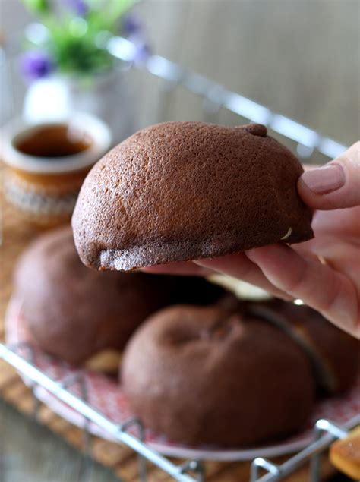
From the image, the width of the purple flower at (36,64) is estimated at 24 millimetres.
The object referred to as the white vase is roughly 78 millimetres long.
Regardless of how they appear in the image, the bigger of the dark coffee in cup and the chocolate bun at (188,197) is the chocolate bun.
